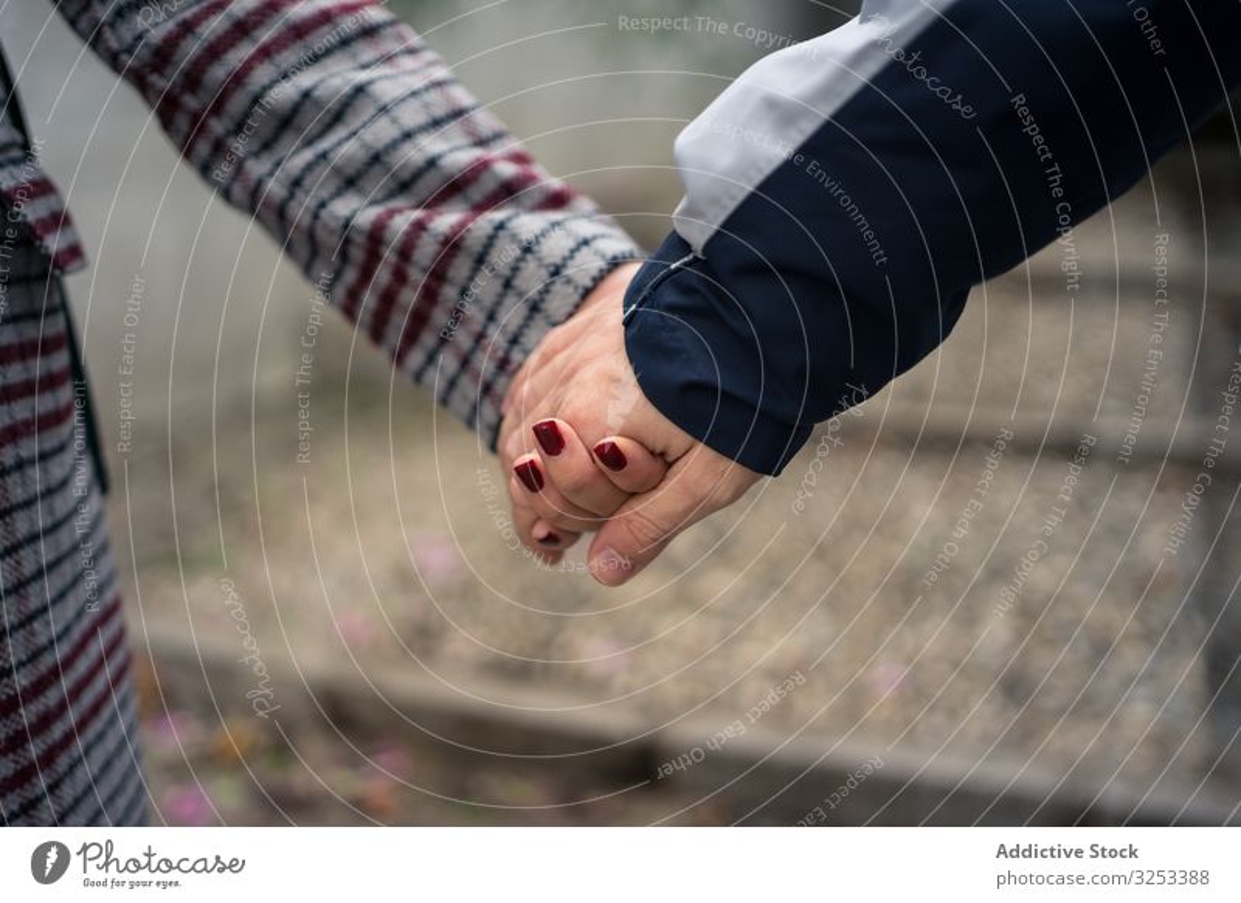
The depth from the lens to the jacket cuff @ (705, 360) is 77.1 cm.
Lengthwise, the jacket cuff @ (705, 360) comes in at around 10.5 cm.
